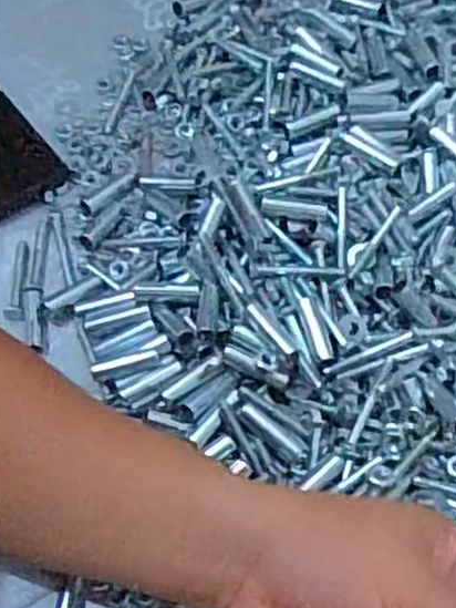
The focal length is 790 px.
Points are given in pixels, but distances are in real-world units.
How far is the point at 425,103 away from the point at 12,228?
28.3cm

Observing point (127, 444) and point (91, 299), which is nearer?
point (127, 444)

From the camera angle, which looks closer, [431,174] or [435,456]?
[435,456]

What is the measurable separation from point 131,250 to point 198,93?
131 millimetres

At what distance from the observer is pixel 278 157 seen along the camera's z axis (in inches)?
20.51

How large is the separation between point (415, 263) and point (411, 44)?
18.8 centimetres

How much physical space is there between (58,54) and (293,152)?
7.95 inches

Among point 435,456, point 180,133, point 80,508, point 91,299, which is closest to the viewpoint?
point 80,508

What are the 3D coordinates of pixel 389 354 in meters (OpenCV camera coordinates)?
(0.088, 0.028, 0.431)

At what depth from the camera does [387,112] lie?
1.739 feet

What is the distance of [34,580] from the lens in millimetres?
393

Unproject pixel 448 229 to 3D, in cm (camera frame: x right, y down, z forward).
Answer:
(13.0, -4.3, 47.0)

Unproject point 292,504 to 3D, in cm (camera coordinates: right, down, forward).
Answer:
(2.5, 7.9, 30.2)

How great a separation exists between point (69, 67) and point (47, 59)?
22 millimetres

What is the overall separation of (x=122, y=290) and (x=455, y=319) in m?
0.195

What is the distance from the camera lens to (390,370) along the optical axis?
42.6 cm

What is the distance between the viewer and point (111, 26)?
2.010 feet

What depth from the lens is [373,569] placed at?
28.5 cm

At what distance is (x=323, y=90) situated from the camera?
0.547 metres

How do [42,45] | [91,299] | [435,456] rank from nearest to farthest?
[435,456], [91,299], [42,45]

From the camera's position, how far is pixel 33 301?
18.67 inches

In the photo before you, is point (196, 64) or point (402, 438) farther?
point (196, 64)

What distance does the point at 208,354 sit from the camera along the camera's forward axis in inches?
17.14
